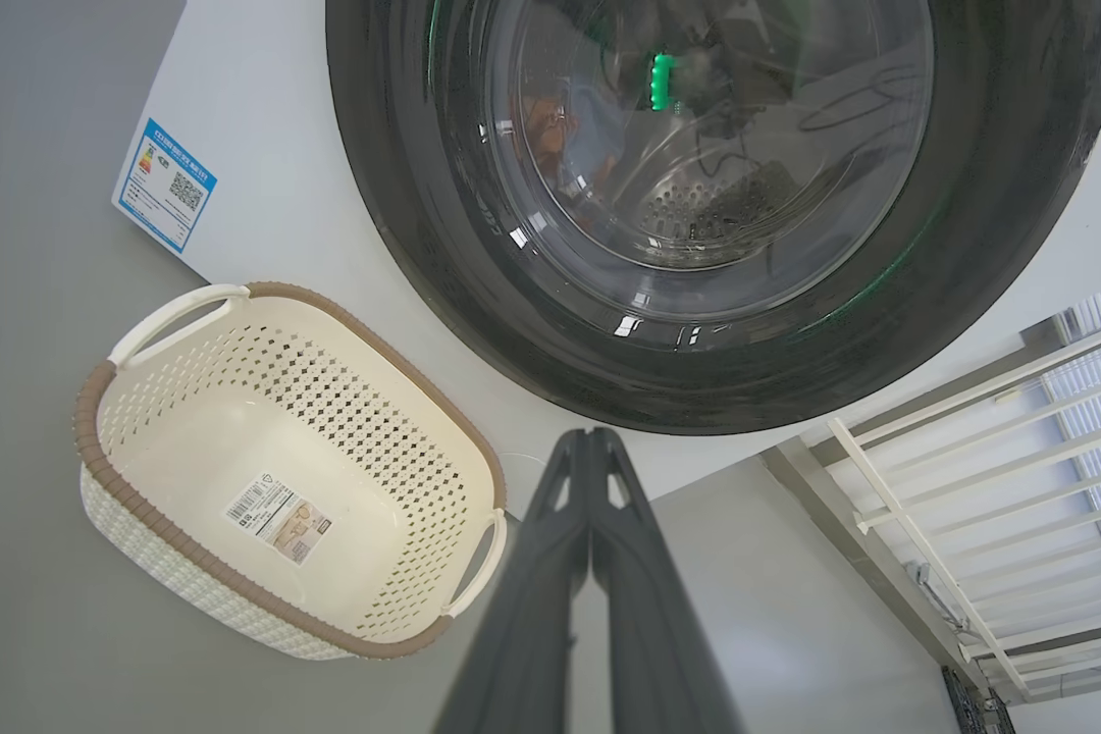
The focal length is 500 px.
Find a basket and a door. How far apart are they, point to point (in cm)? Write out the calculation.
Basket: pixel (360, 407), depth ≈ 48.1 cm
Door: pixel (431, 256), depth ≈ 36.9 cm
Gap across the image ≈ 16.4 cm
Depth gap = 48.1 − 36.9 = 11.2 cm
Distance = √(gap across the image² + depth gap²) = √(16.4² + 11.2²) = 19.9 cm
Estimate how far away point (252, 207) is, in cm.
41.1
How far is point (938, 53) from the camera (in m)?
0.273
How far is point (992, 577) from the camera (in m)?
1.516
